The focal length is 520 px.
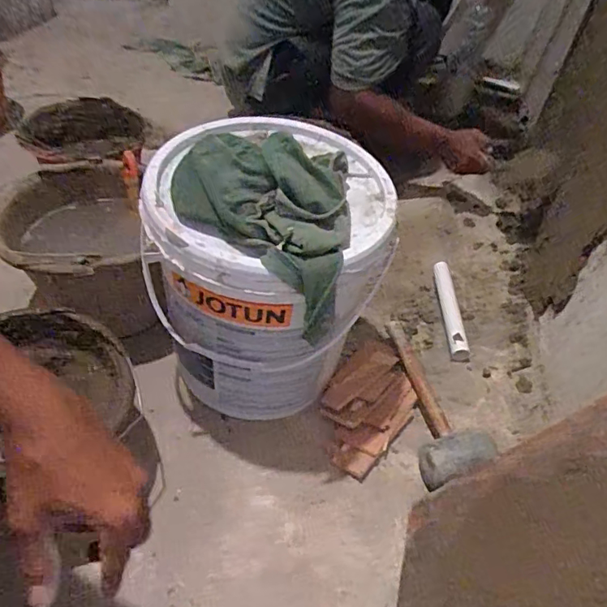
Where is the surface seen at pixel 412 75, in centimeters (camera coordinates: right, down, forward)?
(24.8, -51.9, 118.7)

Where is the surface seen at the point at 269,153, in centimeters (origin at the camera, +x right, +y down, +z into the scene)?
(-3.9, -16.7, 58.4)

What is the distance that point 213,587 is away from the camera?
642mm

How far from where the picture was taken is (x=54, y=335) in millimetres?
707

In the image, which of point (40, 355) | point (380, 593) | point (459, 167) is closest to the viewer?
point (380, 593)

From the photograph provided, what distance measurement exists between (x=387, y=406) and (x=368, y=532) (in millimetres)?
192

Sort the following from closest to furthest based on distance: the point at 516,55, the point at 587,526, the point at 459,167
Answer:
the point at 587,526 < the point at 459,167 < the point at 516,55

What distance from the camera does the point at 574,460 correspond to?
475 mm

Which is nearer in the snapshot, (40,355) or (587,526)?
(587,526)

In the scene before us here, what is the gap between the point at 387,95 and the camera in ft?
3.842

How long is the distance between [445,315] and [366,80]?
53.5 cm

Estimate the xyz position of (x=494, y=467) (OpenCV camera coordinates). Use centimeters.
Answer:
(21.7, 18.7, 59.3)

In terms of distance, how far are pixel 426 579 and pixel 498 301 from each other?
1.971 ft

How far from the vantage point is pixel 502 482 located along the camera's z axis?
0.564m

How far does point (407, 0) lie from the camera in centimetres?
101.3

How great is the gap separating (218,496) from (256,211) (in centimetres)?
39.9

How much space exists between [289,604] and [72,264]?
534mm

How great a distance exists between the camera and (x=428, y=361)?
3.011 feet

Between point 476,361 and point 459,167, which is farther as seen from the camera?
point 459,167

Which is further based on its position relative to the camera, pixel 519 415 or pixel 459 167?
pixel 459 167

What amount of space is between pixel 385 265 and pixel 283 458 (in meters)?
0.327

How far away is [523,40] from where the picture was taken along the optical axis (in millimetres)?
1547

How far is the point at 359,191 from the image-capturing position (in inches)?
26.21
